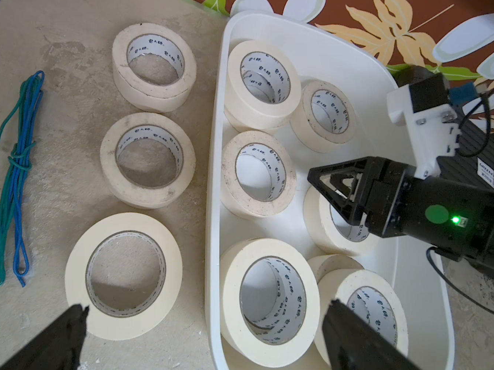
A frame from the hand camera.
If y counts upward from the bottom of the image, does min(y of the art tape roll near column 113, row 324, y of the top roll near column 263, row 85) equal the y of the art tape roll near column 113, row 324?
yes

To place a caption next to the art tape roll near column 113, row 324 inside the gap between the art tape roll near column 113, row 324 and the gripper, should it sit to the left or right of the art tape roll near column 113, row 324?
right

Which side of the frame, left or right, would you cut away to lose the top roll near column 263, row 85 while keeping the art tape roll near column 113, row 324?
right

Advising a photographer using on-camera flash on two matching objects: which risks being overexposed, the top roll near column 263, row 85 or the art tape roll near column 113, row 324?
the art tape roll

